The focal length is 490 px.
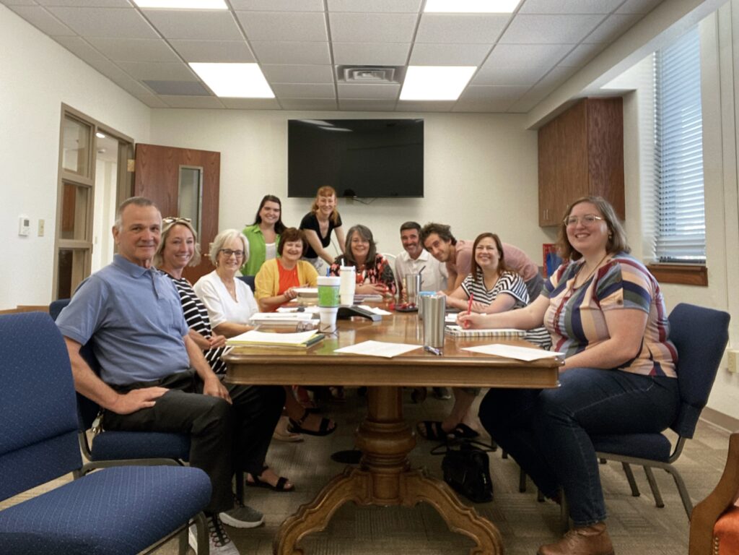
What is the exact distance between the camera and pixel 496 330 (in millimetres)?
1630

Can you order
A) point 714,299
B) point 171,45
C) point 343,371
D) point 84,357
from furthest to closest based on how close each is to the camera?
1. point 171,45
2. point 714,299
3. point 84,357
4. point 343,371

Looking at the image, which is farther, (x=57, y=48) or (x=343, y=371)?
(x=57, y=48)

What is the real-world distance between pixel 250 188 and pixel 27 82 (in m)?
2.32

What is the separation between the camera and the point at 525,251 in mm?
5469

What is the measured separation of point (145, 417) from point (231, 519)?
0.54 meters

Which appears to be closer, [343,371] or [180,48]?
[343,371]

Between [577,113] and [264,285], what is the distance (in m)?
3.32

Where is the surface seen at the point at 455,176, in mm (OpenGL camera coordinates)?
(971, 1143, -5527)

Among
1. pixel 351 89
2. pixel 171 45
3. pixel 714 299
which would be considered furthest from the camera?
pixel 351 89

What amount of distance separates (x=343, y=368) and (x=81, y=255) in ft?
13.3

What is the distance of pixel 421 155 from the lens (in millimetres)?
5344

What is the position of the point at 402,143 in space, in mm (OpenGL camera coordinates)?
(359, 1465, -5328)

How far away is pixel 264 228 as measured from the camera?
406 cm

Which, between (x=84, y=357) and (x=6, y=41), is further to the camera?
(x=6, y=41)

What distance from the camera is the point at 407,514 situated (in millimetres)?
1792

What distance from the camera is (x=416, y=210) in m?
5.51

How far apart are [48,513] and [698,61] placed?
4.31m

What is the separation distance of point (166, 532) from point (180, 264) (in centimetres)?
124

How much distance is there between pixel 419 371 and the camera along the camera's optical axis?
3.96 feet

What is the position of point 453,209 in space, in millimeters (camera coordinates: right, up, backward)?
(955, 766, -5531)

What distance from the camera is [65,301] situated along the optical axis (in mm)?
1634

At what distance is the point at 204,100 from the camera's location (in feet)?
16.7
